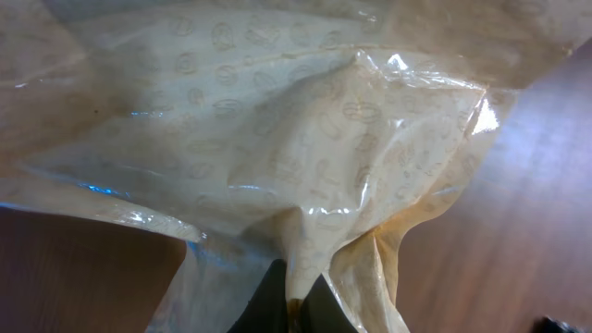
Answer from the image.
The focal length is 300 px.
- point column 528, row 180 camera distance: 30.3 cm
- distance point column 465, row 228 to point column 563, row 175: 11.2 cm
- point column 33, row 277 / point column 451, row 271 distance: 44.0 cm
